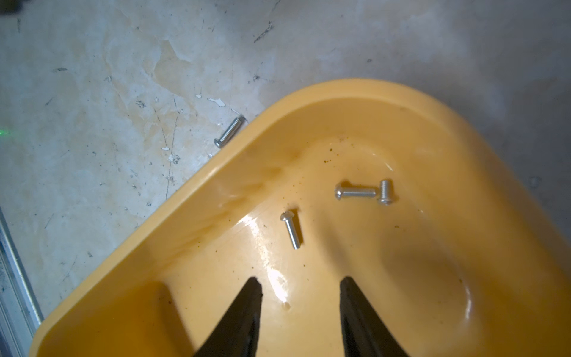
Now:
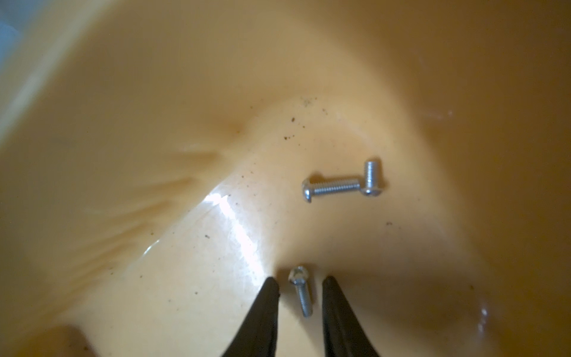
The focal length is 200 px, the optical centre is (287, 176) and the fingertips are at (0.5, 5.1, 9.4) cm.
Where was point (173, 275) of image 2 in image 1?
[238, 252]
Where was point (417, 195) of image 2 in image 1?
[419, 208]
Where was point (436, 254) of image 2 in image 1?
[432, 251]
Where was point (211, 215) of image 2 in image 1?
[269, 210]
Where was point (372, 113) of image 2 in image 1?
[385, 150]
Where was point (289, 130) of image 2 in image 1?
[328, 156]
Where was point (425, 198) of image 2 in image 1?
[425, 211]
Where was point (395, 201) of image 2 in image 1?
[402, 209]
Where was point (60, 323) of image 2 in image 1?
[158, 280]
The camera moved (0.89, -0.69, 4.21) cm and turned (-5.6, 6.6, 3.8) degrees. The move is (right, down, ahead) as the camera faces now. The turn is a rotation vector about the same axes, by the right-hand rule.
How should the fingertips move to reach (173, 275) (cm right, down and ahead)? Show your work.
In image 1: (238, 252)
Lens distortion: small
With the camera's turn undone = (238, 252) rotated by (5.6, -6.6, -3.8) degrees = (219, 236)
Parallax in x = 219 - 173 = 46 px
Pixels from centre = 219 - 287 = -68 px
Depth = (focal length * move right - pixels from centre * move ahead) / parallax = (200 * 0.89 - (-68) * 4.21) / 46 = (178 - (-286.28)) / 46 = 464.28 / 46 = 10.1 cm
Right of the camera ≈ -5.8 cm
Down from the camera ≈ 4.7 cm
Offset = (right, down, depth) - fingertips = (-5.8, 4.7, 10.1) - (0.5, 5.1, 9.4) = (-6.3, -0.4, 0.7) cm
Is that point where the fingertips would close? no
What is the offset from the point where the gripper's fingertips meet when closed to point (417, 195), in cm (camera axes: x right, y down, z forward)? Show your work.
In image 1: (419, 208)
Lens distortion: small
With the camera's turn undone = (419, 208) rotated by (5.6, -6.6, -3.8) degrees = (388, 179)
Parallax in x = 388 - 417 = -29 px
Pixels from centre = 388 - 287 = 101 px
Depth = (focal length * move right - pixels from centre * move ahead) / parallax = (200 * 0.89 - 101 * 4.21) / (-29) = (178 - 425.21) / (-29) = -247.21 / (-29) = 8.5 cm
Right of the camera = (x - centre x) * depth / focal length = (417 - 287) * 8.5 / 200 = 5.5 cm
Down from the camera = (y - centre y) * depth / focal length = (195 - 176) * 8.5 / 200 = 0.8 cm
Offset = (right, down, depth) - fingertips = (5.5, 0.8, 8.5) - (0.5, 5.1, 9.4) = (5.0, -4.3, -0.9) cm
Is that point where the fingertips would close? no
